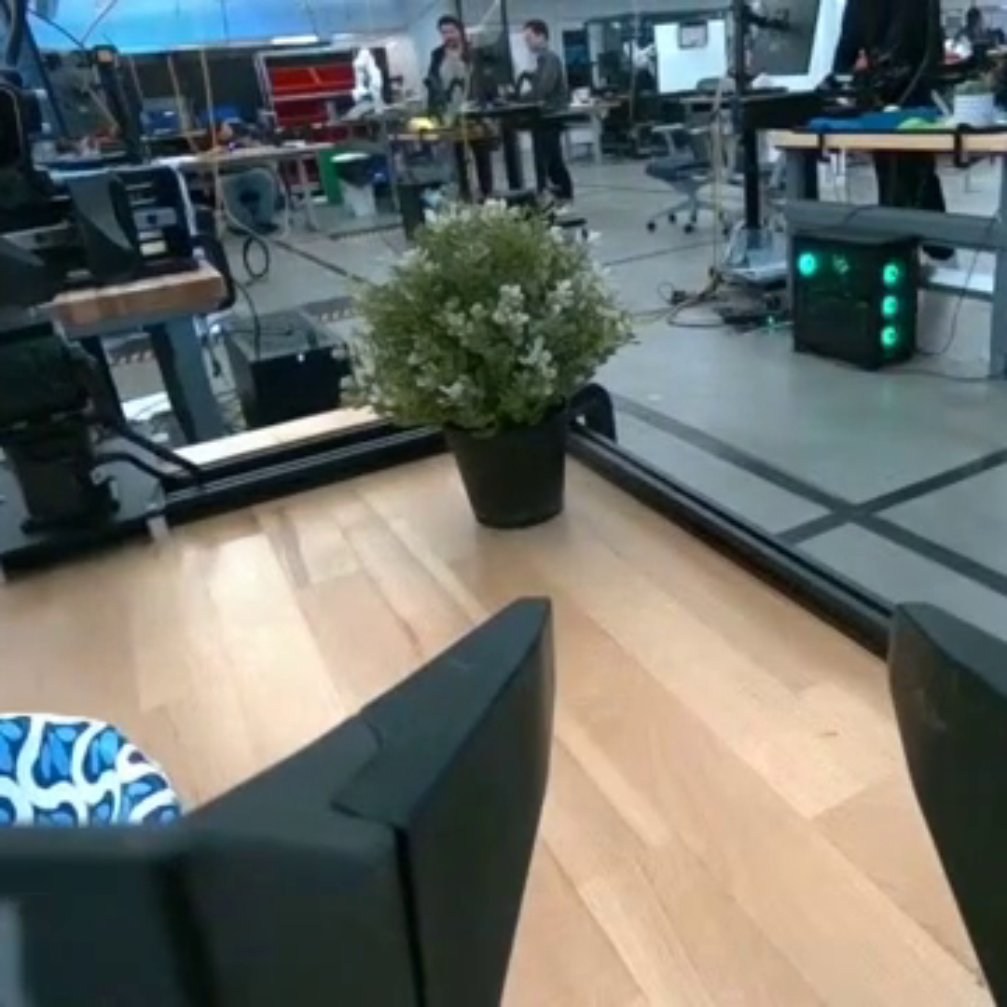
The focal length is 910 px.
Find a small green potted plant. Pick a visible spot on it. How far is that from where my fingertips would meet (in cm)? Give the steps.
Where the fingertips would meet: at (717, 659), depth ≈ 10.9 cm
Small green potted plant: at (493, 317), depth ≈ 53.7 cm
Ahead = object depth - fingertip depth = 53.7 - 10.9 = 42.8 cm
Right of the fingertips ≈ -9.1 cm
Down from the fingertips ≈ -13.0 cm
Total distance = sqrt(ahead^2 + right^2 + down^2) = sqrt(42.8^2 + (-9.1)^2 + (-13.0)^2) = 45.6 cm
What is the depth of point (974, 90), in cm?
345.3
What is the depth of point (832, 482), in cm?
280.2
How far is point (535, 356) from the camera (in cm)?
54.3
